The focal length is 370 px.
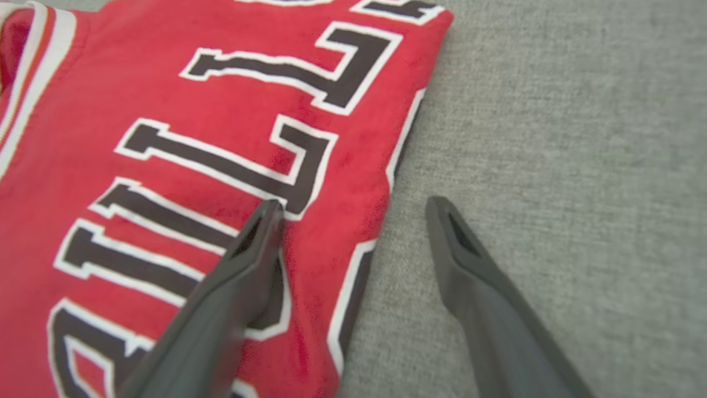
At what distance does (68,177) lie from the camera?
0.106 m

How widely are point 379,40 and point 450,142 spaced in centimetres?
3.6

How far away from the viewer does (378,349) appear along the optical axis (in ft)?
0.286

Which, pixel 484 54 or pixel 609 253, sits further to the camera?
pixel 484 54

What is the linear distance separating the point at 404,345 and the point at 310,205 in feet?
0.137

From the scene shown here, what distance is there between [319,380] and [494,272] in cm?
4.5

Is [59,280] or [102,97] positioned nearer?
[59,280]

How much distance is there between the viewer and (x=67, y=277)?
0.291 feet

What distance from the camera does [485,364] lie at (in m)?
0.071

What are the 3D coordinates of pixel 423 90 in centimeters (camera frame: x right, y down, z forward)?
(2.0, -3.1, 10.4)

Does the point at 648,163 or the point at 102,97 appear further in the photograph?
the point at 102,97

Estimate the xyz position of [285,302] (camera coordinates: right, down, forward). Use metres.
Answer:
(-0.016, 0.025, 0.088)

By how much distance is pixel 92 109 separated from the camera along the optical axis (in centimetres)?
11.5

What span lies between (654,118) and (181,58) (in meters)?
0.136

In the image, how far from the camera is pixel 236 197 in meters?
0.098

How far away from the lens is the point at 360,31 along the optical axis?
0.343ft

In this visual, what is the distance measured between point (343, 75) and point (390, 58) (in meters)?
0.014

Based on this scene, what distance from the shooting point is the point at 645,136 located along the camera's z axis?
0.285 feet

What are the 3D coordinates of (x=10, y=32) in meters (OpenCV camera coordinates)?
(-0.142, -0.069, 0.137)

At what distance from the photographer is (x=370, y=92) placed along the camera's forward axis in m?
0.101

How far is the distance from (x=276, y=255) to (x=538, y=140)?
0.073 m
